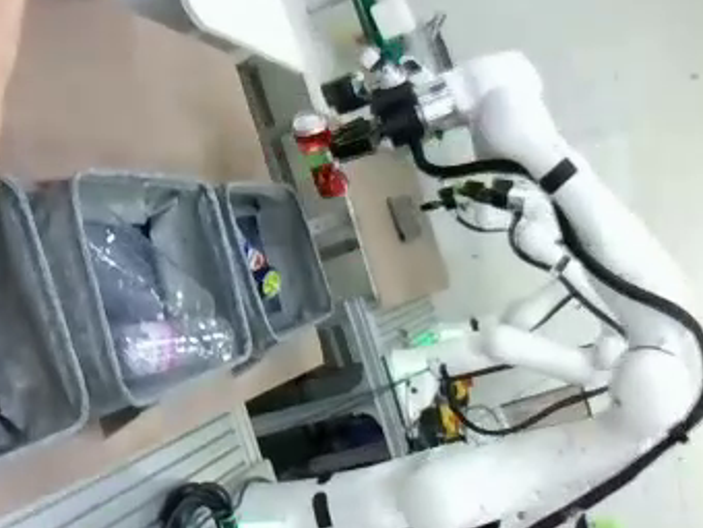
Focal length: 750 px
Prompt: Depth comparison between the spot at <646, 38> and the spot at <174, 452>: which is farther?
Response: the spot at <646, 38>

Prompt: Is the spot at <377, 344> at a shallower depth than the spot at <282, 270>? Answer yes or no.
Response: no

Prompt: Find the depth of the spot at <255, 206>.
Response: 1.21 m

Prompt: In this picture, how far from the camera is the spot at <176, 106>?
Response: 1.09 m

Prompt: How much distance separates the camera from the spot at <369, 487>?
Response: 1.08 m

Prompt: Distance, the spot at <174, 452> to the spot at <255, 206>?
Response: 0.41 m

